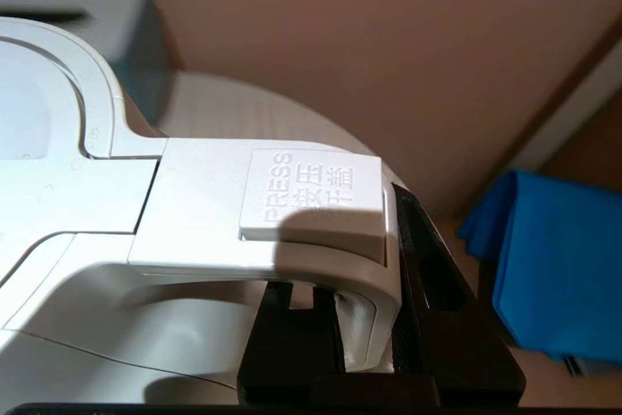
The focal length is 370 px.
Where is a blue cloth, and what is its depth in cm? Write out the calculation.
Location: (591, 266)
Endpoints: (552, 357), (590, 187)
Span in pixels = sqrt((590 - 552)^2 + (357 - 187)^2) = 174 px
Physical span ≈ 24.2 cm
Distance from the camera = focal length * physical span / span in pixels = 370 * 24.2 / 174 = 51.5 cm
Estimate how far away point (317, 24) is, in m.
0.379
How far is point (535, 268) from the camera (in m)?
0.489
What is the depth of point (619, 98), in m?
0.458
